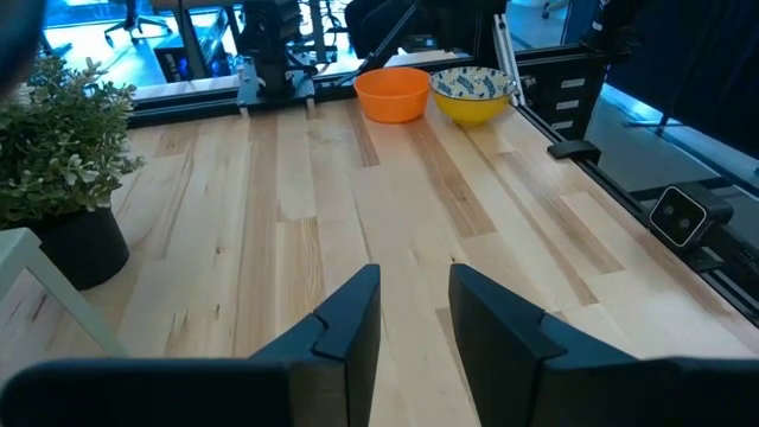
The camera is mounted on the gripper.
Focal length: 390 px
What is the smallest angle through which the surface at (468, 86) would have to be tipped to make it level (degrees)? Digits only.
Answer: 36
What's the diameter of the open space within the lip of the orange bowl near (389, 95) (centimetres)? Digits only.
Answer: 10.6
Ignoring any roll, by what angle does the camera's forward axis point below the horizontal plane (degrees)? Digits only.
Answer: 40
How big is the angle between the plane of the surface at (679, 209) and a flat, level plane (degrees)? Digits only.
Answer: 83
